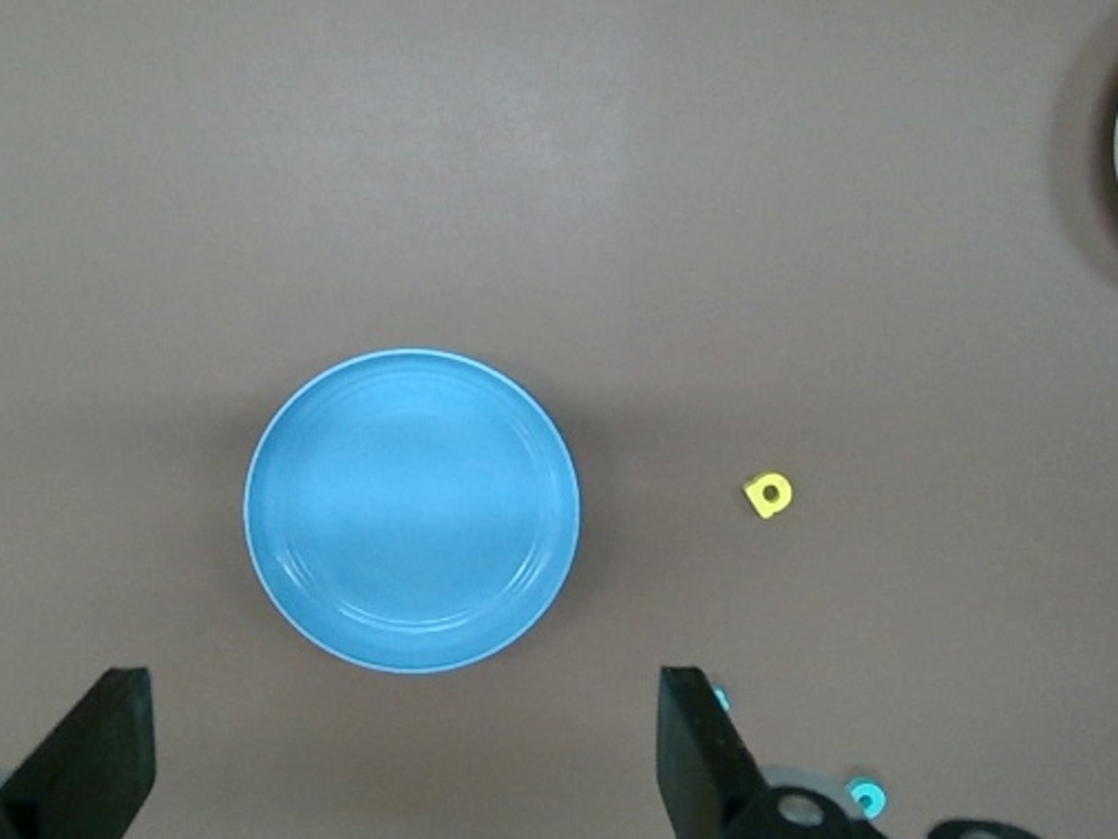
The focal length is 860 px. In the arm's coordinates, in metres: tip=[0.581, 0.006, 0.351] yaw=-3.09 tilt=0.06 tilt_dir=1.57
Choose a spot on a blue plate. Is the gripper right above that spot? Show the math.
Blue plate: pixel (414, 484)
Where the gripper would land: (447, 378)
Offset right in the image ≈ -0.022 m
Offset up in the image ≈ -0.066 m
Image right, in the arm's axes = (cos(yaw), sin(yaw)) = (cos(-3.09), sin(-3.09)) = (-0.999, -0.052)
Image up, in the arm's axes = (-sin(yaw), cos(yaw)) = (0.052, -0.999)
Move = offset right * image right + offset up * image up = -0.022 * (-0.999, -0.052) + (-0.066) * (0.052, -0.999) = (0.019, 0.067) m
Goal = tip + move = (0.581, 0.006) + (0.019, 0.067) = (0.600, 0.073) m
Length of the move = sqrt(0.019^2 + 0.067^2) = 0.070 m
Lined up (within 0.02 m)? 0.070 >= 0.02, so no
